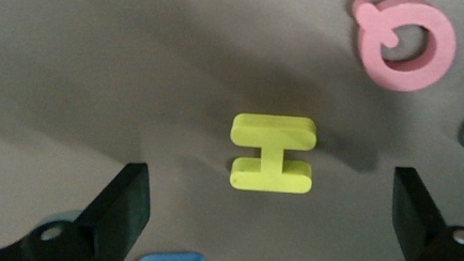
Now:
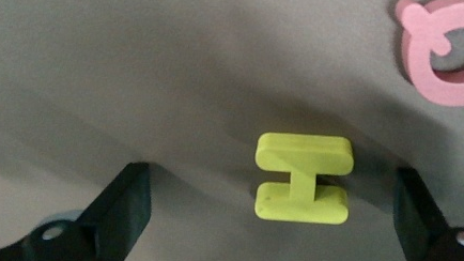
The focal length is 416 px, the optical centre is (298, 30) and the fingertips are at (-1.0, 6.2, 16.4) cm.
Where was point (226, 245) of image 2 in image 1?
[204, 211]
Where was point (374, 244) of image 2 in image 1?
[335, 210]
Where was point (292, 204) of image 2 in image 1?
[263, 177]
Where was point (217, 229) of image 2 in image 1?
[196, 197]
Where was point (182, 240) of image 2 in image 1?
[164, 205]
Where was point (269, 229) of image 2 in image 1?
[243, 196]
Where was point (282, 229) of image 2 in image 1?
[254, 197]
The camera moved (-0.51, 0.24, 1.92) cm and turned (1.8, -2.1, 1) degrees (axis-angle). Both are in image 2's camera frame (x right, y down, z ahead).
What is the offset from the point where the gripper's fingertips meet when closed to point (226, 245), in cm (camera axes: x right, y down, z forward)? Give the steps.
In image 1: (204, 211)
Lens distortion: small
With the camera's turn undone = (204, 211) rotated by (-1.8, 2.1, -1) degrees = (222, 227)
Shift in y = 227 - 245 = -18 px
Pixels from centre = 227 - 30 = 197 px
Depth = (focal length * move down - pixels from centre * move ahead) / shift = (416 * 0.24 - 197 * 1.92) / (-18) = (99.84 - 378.24) / (-18) = -278.4 / (-18) = 15.5 cm
Right of the camera = (x - centre x) * depth / focal length = (226 - 298) * 15.5 / 416 = -2.7 cm
Down from the camera = (y - centre y) * depth / focal length = (245 - 30) * 15.5 / 416 = 8.0 cm
From the fingertips = (right, down, depth) - fingertips = (-2.7, 8.0, 15.5) - (-1.0, 6.2, 16.4) = (-1.7, 1.8, -0.9) cm
Between the fingers? maybe
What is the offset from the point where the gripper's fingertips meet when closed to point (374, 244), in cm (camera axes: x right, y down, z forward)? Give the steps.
In image 1: (335, 210)
Lens distortion: small
With the camera's turn undone = (335, 210) rotated by (-1.8, 2.1, -1) degrees = (354, 226)
Shift in x = 354 - 374 = -20 px
Pixels from centre = 354 - 298 = 56 px
Depth = (focal length * move right - pixels from centre * move ahead) / shift = (416 * (-0.51) - 56 * 1.92) / (-20) = (-212.16 - 107.52) / (-20) = -319.68 / (-20) = 16.0 cm
Right of the camera = (x - centre x) * depth / focal length = (374 - 298) * 16.0 / 416 = 2.9 cm
Down from the camera = (y - centre y) * depth / focal length = (244 - 30) * 16.0 / 416 = 8.2 cm
From the fingertips = (right, down, depth) - fingertips = (2.9, 8.2, 16.0) - (-1.0, 6.2, 16.4) = (3.9, 2.0, -0.4) cm
Between the fingers? no
